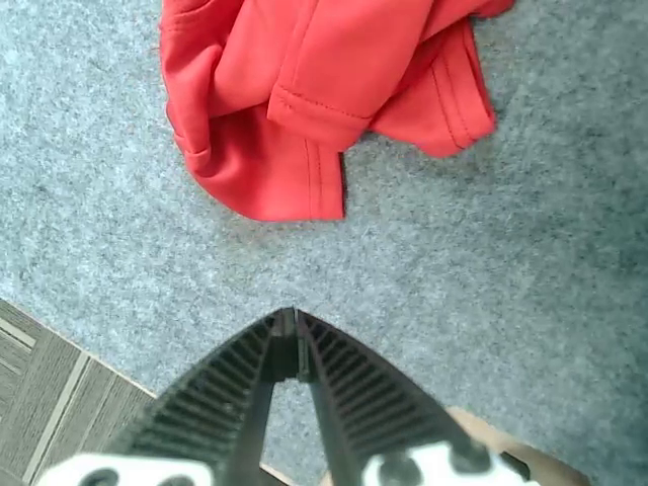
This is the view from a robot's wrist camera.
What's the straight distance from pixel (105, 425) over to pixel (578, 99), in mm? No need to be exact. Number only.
1202
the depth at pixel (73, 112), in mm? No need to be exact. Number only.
269
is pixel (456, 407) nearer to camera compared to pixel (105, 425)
Yes.
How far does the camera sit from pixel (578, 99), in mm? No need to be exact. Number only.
219
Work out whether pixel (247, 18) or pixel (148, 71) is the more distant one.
pixel (148, 71)
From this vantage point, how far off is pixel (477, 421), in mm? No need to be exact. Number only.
238
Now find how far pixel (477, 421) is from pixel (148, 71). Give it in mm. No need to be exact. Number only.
260
